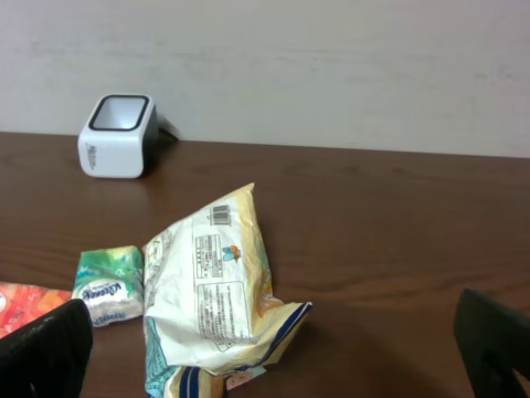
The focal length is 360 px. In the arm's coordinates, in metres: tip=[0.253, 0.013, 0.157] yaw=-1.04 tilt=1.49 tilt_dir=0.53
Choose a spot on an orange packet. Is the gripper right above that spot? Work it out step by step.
Orange packet: pixel (14, 303)
Going straight down, the gripper lands: below the picture
Offset right in the picture ~ -0.190 m
Offset up in the picture ~ 0.130 m
Picture right, in the arm's axes = (cos(yaw), sin(yaw)) = (cos(-1.04), sin(-1.04)) = (0.506, -0.862)
Picture up, in the arm's axes = (-sin(yaw), cos(yaw)) = (0.862, 0.506)
Move = offset right * picture right + offset up * picture up = -0.190 * (0.506, -0.862) + 0.130 * (0.862, 0.506) = (0.016, 0.230) m
New position = tip + move = (0.253, 0.013) + (0.016, 0.230) = (0.269, 0.243) m
Length of the move = sqrt(0.016**2 + 0.230**2) = 0.231 m
Lined up (within 0.02 m)? 0.231 >= 0.02, so no
